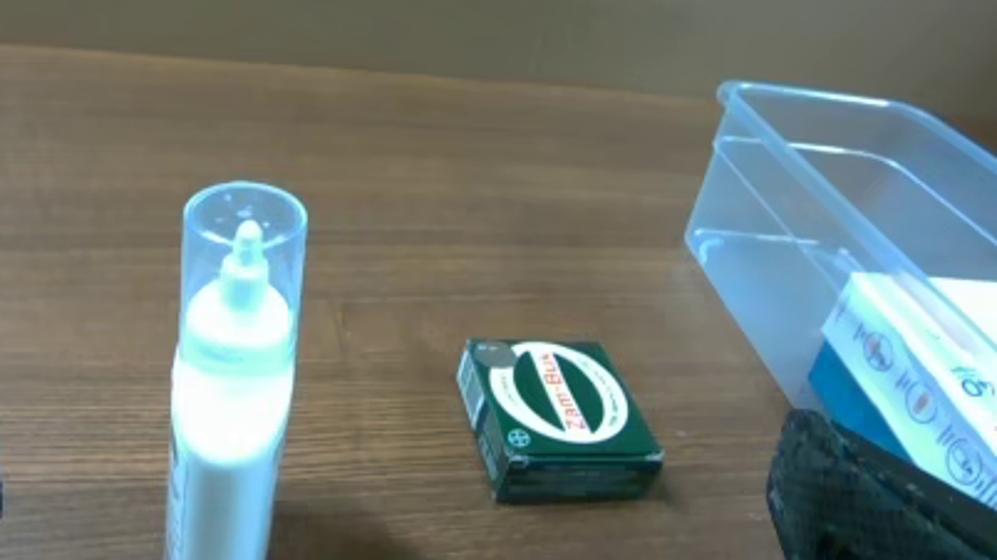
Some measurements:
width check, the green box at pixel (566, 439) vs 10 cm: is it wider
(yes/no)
no
